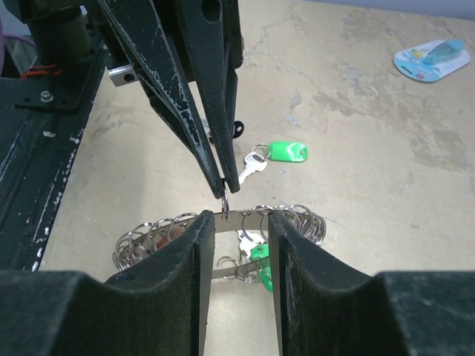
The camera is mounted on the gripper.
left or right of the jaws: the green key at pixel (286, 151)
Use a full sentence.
For alignment with the green key at pixel (286, 151), the direction of travel is right.
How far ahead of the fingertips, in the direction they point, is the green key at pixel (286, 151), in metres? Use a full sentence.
Moving straight along its axis, the tool tip reaches the level of the green key at pixel (286, 151) after 0.18 m.
